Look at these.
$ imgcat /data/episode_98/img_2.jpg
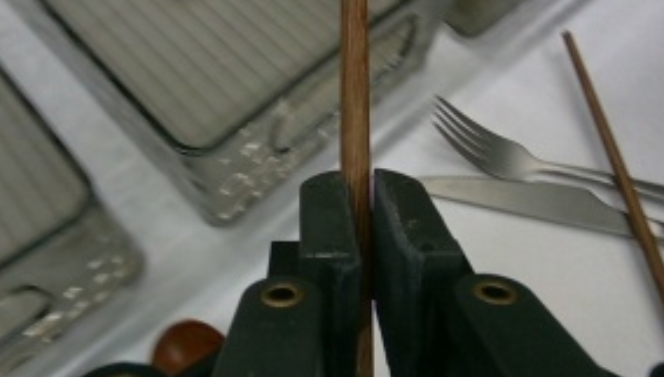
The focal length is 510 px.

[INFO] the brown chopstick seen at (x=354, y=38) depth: 9.5cm.
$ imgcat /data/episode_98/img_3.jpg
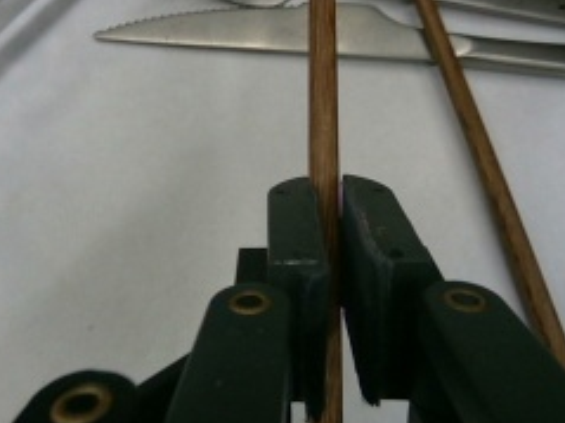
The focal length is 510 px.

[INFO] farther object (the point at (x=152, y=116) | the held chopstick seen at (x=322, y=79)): The point at (x=152, y=116).
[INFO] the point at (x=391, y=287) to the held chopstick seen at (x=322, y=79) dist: 4.0cm.
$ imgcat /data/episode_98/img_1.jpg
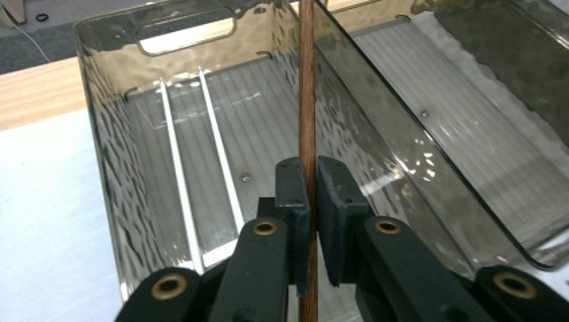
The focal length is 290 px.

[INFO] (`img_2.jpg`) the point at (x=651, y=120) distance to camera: 27.8cm.
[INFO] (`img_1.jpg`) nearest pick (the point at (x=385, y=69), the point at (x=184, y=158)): The point at (x=184, y=158).
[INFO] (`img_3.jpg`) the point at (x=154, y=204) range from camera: 16.2cm.
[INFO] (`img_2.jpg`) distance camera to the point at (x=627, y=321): 23.1cm.
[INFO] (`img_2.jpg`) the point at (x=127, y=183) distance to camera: 23.8cm.
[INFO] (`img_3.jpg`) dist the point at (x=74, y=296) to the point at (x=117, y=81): 7.1cm.
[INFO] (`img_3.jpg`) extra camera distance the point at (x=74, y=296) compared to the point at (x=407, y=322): 7.8cm.
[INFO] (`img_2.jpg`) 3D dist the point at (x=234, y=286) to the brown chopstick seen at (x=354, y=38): 15.4cm.
